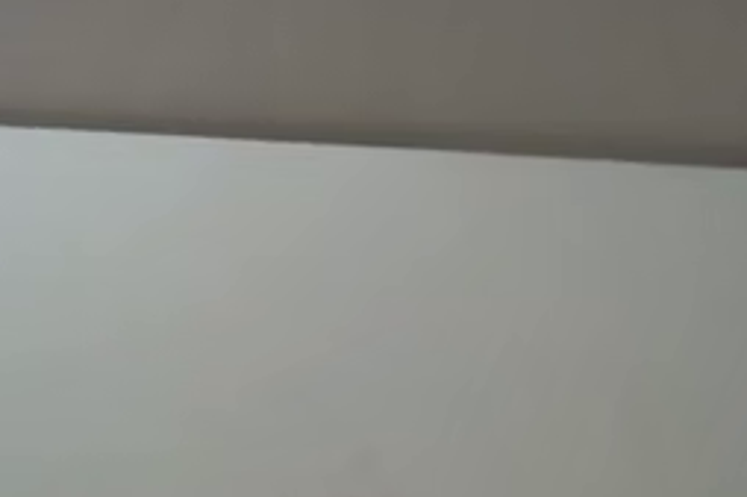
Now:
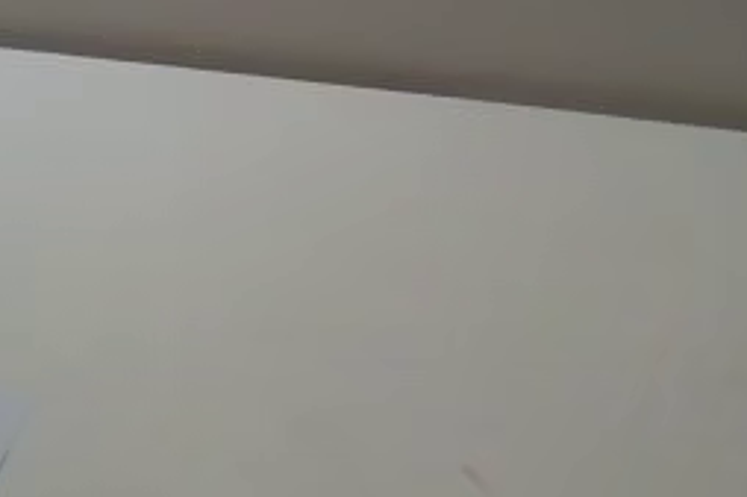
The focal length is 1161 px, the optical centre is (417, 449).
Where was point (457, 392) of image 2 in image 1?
[346, 393]
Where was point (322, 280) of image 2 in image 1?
[226, 307]
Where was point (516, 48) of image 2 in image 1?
[390, 97]
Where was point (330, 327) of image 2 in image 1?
[235, 346]
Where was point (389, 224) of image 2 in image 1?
[283, 256]
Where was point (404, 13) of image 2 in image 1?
[289, 72]
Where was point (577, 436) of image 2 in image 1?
[451, 422]
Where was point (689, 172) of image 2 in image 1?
[546, 195]
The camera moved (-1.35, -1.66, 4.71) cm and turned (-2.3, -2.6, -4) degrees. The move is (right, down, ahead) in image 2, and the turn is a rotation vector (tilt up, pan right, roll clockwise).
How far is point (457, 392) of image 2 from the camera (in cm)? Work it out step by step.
In image 1: (346, 393)
Lens distortion: small
Corrected for the turn = (346, 393) rotated by (2.3, 2.6, 4) degrees = (404, 343)
Disparity in x = 404 − 457 = -53 px
Pixels from centre = 404 − 417 = -13 px
Depth = (focal length × move right − pixels from centre × move ahead) ÷ disparity = (1161 × (-1.35) − (-13) × 4.71) ÷ (-53) = (-1567.35 − (-61.23)) ÷ (-53) = -1506.12 ÷ (-53) = 28.4 cm
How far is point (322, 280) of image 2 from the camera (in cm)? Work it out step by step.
In image 1: (226, 307)
Lens distortion: small
Corrected for the turn = (226, 307) rotated by (2.3, 2.6, 4) degrees = (291, 249)
Disparity in x = 291 − 322 = -31 px
Pixels from centre = 291 − 417 = -126 px
Depth = (focal length × move right − pixels from centre × move ahead) ÷ disparity = (1161 × (-1.35) − (-126) × 4.71) ÷ (-31) = (-1567.35 − (-593.46)) ÷ (-31) = -973.89 ÷ (-31) = 31.4 cm
